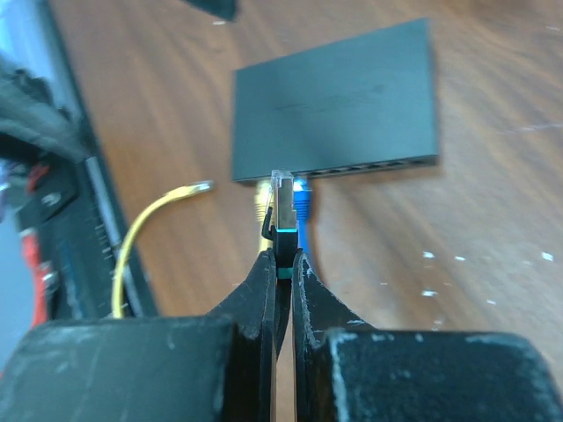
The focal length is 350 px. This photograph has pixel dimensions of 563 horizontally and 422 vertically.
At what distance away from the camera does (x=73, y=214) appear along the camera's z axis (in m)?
0.402

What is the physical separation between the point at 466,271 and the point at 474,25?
0.573ft

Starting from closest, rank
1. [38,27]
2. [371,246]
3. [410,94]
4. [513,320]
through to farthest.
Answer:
[513,320]
[410,94]
[371,246]
[38,27]

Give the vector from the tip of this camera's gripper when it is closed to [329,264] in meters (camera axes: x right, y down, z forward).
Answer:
(0.033, 0.019, 0.115)

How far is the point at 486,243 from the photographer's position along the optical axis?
22.2 centimetres

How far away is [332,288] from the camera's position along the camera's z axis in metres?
0.261

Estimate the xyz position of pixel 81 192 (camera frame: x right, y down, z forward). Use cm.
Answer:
(-24.2, -2.8, 40.0)

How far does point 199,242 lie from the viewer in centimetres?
32.1

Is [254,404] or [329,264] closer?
[254,404]

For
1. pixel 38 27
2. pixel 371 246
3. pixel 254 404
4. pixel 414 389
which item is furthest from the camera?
pixel 38 27

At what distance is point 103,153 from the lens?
40.2 cm

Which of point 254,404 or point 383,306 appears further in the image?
point 383,306

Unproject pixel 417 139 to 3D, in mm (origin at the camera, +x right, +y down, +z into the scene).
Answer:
(84, -50, 225)

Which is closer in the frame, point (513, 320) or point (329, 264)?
point (513, 320)

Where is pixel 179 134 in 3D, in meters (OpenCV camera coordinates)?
(-0.111, -0.083, 0.352)

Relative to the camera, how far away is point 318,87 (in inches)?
10.31

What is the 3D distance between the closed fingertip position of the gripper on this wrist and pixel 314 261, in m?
0.124

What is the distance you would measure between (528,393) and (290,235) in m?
0.109

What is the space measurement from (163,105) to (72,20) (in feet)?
0.794

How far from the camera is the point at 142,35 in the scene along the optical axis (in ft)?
1.315

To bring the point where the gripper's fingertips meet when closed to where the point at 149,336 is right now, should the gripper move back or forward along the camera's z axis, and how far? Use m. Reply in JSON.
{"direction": "back", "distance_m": 0.116}

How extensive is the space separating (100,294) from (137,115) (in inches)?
7.86

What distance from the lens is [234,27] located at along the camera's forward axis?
341 millimetres

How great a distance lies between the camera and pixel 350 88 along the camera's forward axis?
0.822 feet

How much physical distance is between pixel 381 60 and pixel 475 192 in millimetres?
112

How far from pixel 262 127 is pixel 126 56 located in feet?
0.807

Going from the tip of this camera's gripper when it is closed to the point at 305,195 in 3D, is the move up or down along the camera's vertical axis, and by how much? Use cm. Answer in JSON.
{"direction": "up", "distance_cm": 3.4}
